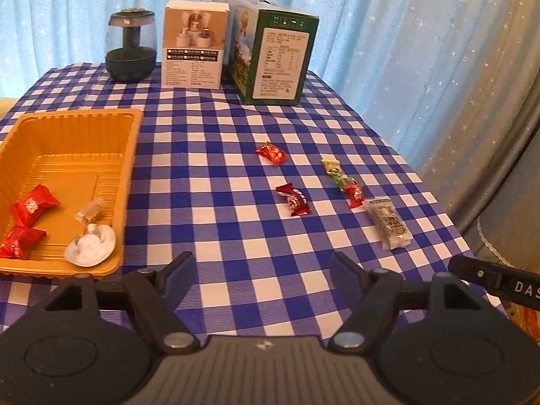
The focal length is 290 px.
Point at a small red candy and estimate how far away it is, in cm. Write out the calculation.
Location: (268, 149)
Endpoints: (261, 146), (282, 161)
Size in pixels = sqrt((282 - 261)**2 + (161 - 146)**2) = 26 px
Physical size ~ 4.2 cm
Depth = focal length * physical size / size in pixels = 290 * 4.2 / 26 = 46.8 cm
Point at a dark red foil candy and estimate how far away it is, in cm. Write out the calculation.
Location: (296, 200)
Endpoints: (284, 184), (303, 215)
Size in pixels = sqrt((303 - 284)**2 + (215 - 184)**2) = 36 px
Physical size ~ 5.1 cm
Depth = focal length * physical size / size in pixels = 290 * 5.1 / 36 = 41.1 cm
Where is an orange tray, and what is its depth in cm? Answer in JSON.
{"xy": [80, 153], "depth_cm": 38.9}
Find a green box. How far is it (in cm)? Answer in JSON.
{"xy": [272, 37], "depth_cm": 49.8}
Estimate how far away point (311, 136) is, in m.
0.534
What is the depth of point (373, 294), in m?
0.080
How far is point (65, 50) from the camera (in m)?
0.797
